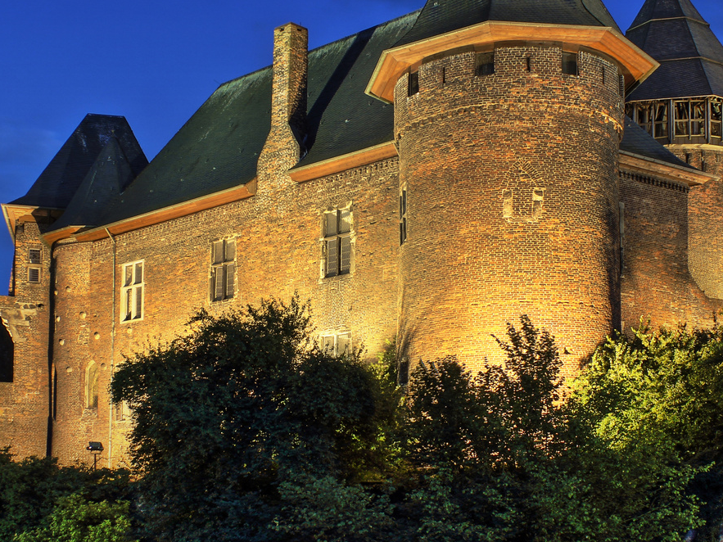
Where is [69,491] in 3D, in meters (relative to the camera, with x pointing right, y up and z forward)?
(-6.11, -4.60, 24.97)

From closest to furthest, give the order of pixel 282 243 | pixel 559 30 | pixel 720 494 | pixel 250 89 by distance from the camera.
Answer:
1. pixel 720 494
2. pixel 559 30
3. pixel 282 243
4. pixel 250 89

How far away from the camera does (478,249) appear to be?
71.3 ft

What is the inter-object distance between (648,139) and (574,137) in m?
7.74

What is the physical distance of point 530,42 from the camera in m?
22.3

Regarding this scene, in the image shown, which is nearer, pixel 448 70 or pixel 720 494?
pixel 720 494

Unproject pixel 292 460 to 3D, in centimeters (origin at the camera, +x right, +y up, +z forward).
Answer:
(-101, -278, 1758)

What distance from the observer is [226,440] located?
59.1 feet

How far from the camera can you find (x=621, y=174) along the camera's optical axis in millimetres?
27059

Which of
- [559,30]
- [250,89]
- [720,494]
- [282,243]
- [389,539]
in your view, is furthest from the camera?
[250,89]

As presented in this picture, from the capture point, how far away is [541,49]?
22.3 meters

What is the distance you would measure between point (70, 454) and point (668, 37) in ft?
71.3

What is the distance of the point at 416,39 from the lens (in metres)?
23.0

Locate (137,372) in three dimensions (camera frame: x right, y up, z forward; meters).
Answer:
(-3.51, -1.59, 18.72)

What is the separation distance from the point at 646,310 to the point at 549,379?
10.7 meters

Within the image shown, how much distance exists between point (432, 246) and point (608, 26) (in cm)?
532

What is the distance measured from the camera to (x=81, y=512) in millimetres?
23549

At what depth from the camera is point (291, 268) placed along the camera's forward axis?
2807 cm

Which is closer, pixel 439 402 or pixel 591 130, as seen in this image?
pixel 439 402

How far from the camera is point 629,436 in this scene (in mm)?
18455

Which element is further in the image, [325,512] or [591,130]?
[591,130]

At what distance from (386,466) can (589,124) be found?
800 centimetres

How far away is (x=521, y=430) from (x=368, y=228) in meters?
11.0
